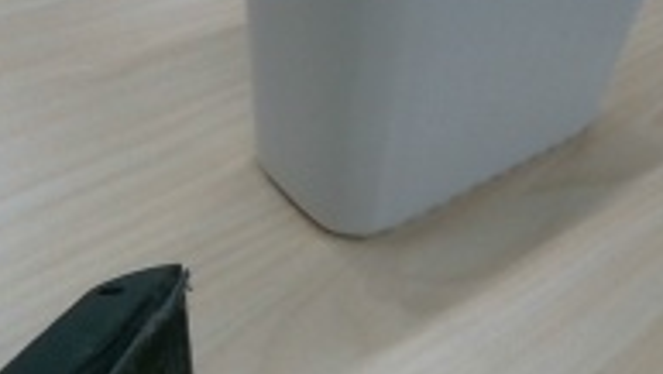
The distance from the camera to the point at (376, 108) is 0.218 metres.
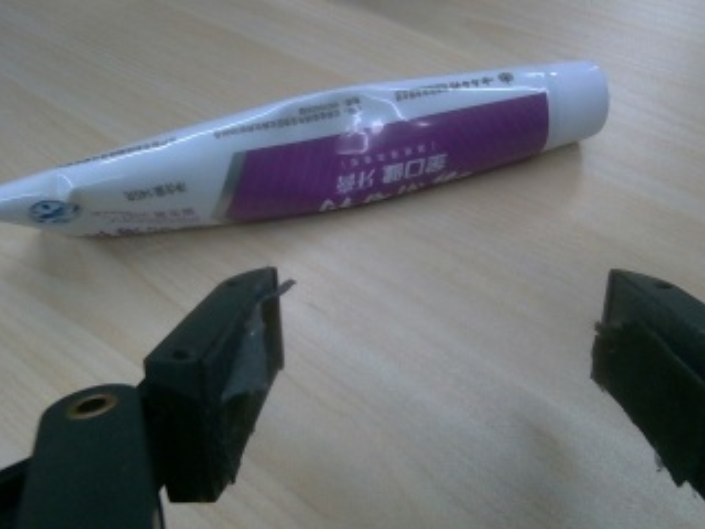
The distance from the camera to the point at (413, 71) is 0.209 metres.
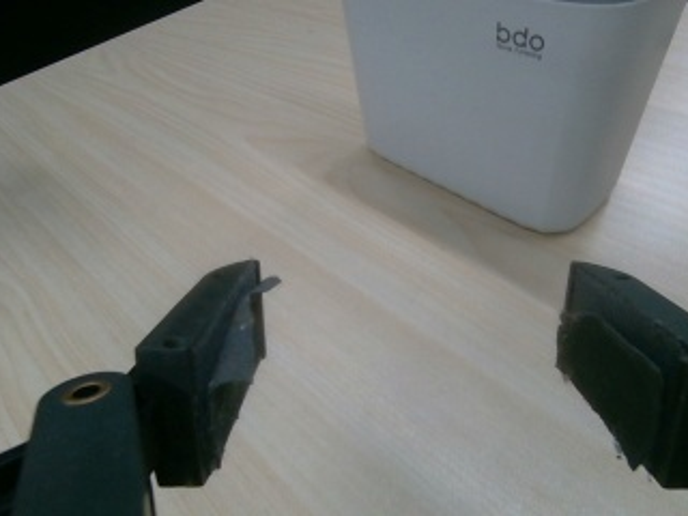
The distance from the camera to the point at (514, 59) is 0.178 metres.
